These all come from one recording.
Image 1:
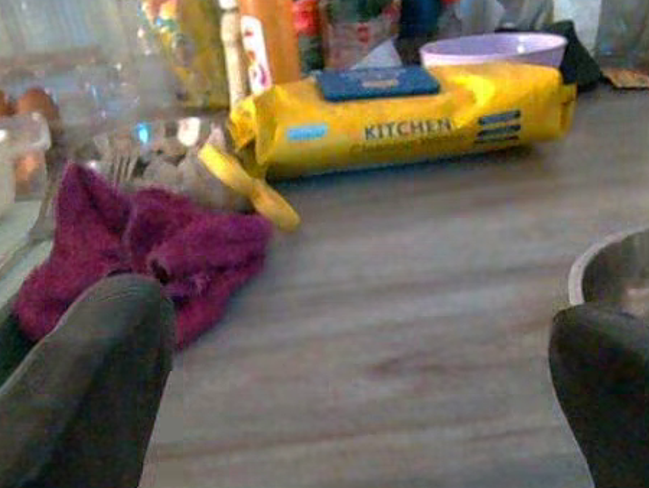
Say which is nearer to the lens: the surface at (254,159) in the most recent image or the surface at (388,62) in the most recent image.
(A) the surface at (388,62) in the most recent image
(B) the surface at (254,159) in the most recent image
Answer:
(B) the surface at (254,159) in the most recent image
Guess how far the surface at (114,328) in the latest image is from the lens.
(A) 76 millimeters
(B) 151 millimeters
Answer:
(A) 76 millimeters
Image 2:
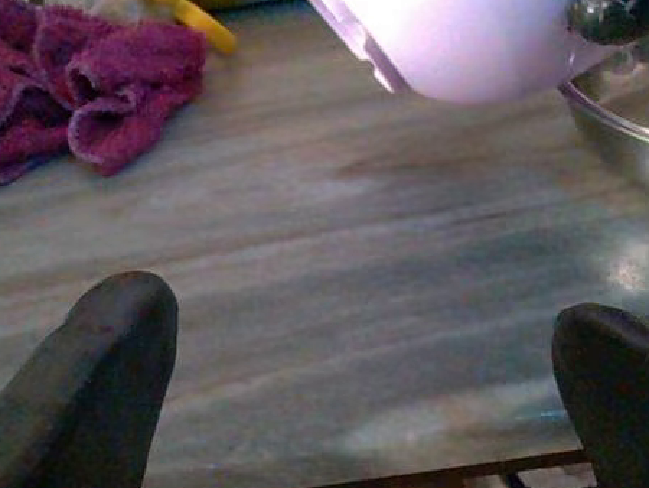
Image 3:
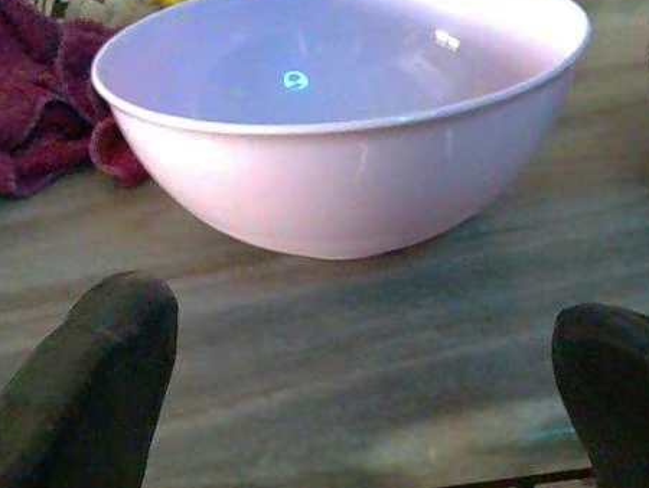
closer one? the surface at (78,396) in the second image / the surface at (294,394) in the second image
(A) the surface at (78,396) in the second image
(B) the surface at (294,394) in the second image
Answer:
(A) the surface at (78,396) in the second image
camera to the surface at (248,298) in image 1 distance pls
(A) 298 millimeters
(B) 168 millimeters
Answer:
(A) 298 millimeters
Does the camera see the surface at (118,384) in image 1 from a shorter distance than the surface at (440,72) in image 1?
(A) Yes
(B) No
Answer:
(A) Yes
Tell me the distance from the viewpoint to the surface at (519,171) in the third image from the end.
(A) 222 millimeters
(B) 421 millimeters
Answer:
(B) 421 millimeters
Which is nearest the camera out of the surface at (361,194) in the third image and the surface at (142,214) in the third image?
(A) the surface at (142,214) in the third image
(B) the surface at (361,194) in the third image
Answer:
(B) the surface at (361,194) in the third image
